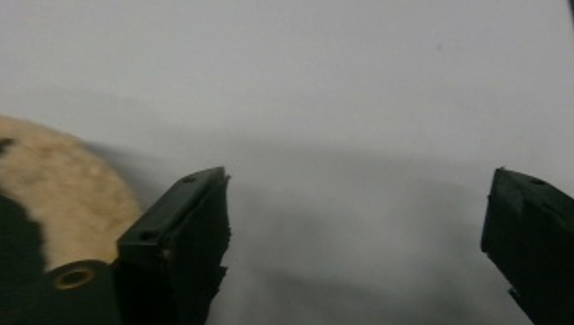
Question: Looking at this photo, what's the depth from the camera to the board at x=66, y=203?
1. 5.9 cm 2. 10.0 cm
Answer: 2. 10.0 cm

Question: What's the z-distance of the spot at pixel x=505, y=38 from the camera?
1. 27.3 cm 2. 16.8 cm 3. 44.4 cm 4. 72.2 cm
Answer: 2. 16.8 cm

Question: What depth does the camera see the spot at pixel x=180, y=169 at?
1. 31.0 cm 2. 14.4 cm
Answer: 2. 14.4 cm

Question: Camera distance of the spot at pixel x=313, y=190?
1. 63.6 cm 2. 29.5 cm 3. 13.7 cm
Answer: 3. 13.7 cm

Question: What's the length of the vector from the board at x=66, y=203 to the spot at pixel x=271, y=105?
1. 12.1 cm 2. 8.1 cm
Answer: 2. 8.1 cm

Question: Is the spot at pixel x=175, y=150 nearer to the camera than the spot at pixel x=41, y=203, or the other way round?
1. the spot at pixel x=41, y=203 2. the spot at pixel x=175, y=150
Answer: 1. the spot at pixel x=41, y=203

